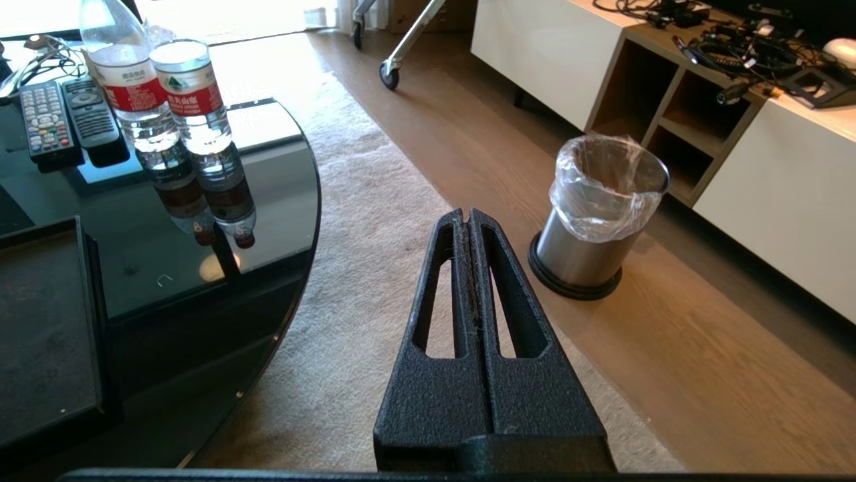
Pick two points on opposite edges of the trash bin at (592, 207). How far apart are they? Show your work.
Real size ≈ 37.2 cm
Edge pixels: (551, 289), (629, 137)
Size in pixels = √((629 − 551)² + (289 − 137)²) = 171 px
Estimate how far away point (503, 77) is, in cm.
176.3
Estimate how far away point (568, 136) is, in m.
1.490
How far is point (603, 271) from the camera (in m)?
0.980
